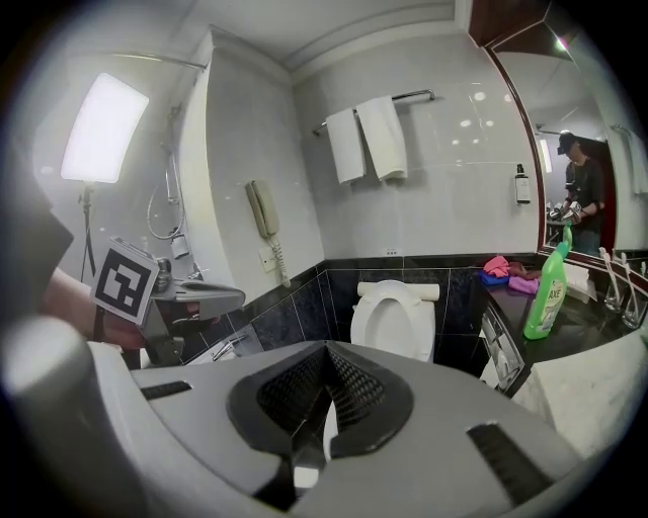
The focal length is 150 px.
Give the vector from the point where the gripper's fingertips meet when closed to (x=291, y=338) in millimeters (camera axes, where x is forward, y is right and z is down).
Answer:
(582, -159, 323)

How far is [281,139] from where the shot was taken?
64.7cm

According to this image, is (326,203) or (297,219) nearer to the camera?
(297,219)

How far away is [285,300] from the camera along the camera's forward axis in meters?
0.667

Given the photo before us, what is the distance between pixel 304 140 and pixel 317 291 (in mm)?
914

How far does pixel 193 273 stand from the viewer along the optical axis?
71.2 centimetres

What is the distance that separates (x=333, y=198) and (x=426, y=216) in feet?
1.571

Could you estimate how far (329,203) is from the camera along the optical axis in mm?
825

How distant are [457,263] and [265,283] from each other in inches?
33.78

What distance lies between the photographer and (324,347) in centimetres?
9.6

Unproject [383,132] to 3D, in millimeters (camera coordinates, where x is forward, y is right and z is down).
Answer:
(495, 237, -530)

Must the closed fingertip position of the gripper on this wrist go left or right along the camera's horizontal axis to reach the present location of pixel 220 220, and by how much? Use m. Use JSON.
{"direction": "left", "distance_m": 0.336}

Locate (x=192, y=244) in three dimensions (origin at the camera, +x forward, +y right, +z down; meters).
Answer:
(0.632, -0.672, -0.086)

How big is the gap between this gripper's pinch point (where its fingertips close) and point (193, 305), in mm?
156

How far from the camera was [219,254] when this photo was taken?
47.0 centimetres

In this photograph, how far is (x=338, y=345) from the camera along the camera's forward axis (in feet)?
0.317

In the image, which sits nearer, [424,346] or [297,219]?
[424,346]

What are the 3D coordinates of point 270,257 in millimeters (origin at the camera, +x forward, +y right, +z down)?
(596, -220, -15)

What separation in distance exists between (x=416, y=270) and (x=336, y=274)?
462 mm

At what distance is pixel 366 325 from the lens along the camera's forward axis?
620 millimetres

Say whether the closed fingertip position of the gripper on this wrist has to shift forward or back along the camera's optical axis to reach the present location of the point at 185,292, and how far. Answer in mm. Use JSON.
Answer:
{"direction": "forward", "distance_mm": 43}

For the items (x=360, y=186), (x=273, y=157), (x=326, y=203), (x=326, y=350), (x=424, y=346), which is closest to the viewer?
(x=326, y=350)

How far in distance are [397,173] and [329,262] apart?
24.02 inches

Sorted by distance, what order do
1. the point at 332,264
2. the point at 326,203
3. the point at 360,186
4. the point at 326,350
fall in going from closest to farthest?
the point at 326,350 → the point at 360,186 → the point at 326,203 → the point at 332,264

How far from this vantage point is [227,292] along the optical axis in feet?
0.637

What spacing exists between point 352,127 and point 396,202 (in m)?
0.400

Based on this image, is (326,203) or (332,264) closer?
(326,203)
